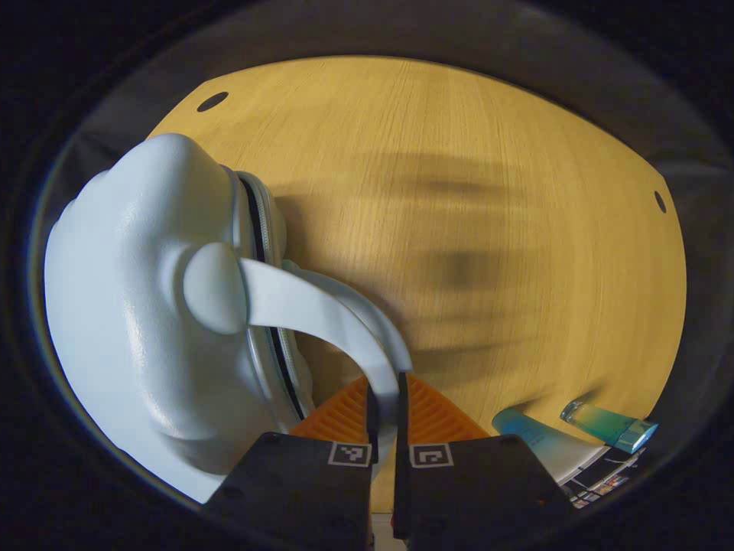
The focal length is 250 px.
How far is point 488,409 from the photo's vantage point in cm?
17.0

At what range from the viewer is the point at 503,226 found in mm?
182

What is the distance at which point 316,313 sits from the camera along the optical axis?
0.10 metres

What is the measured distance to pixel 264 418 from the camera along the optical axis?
0.10 meters

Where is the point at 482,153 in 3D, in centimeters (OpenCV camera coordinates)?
(10.7, -13.5, 18.8)

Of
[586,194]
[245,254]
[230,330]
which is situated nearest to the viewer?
[230,330]

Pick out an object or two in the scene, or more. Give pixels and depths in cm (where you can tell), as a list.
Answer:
- wooden table (454, 191): 18.6 cm
- teal tube (538, 440)
- pale blue hard-shell suitcase (133, 306)
- small teal bottle (611, 425)

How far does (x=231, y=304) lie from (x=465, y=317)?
0.529 feet

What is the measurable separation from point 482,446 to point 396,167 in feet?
0.71

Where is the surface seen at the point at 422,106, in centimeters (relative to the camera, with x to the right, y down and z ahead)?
(5.1, -20.3, 19.5)

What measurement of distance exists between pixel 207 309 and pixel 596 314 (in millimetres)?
319

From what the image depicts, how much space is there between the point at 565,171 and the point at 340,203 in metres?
0.25

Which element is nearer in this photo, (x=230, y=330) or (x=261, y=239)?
(x=230, y=330)

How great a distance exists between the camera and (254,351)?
0.10 metres

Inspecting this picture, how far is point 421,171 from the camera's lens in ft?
0.62

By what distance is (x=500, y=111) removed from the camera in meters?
0.19

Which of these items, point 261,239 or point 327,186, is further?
point 327,186

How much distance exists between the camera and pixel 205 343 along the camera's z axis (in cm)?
8.3
